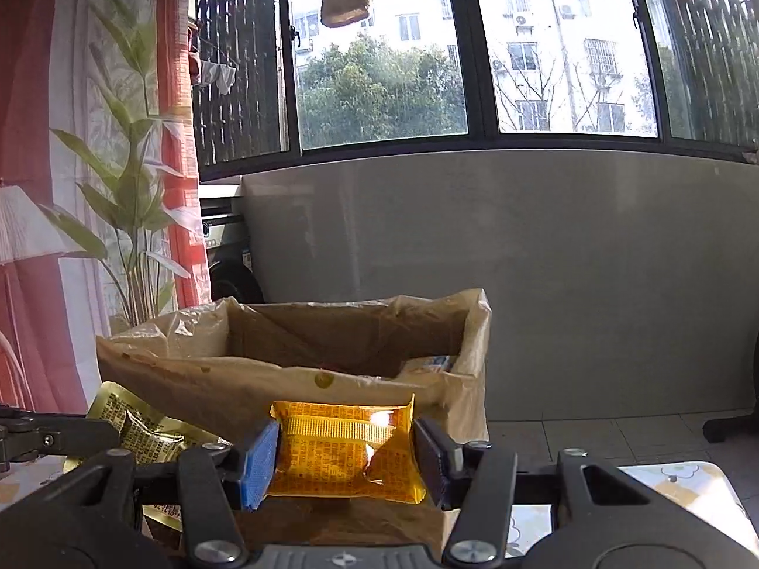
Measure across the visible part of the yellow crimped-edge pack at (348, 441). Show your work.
True size ≈ 2.9 cm
Endpoints: (347, 497), (349, 405)
Size in pixels = sqrt((349 - 347)^2 + (497 - 405)^2) = 92 px
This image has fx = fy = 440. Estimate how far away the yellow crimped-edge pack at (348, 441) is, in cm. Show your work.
Depth = focal length * true size / size in pixels = 440 * 2.9 / 92 = 13.9 cm
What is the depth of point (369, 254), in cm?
153.0
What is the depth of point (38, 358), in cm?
58.6
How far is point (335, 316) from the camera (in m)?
0.442
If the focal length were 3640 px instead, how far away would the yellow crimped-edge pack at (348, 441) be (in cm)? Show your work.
Depth = focal length * true size / size in pixels = 3640 * 2.9 / 92 = 114.7 cm
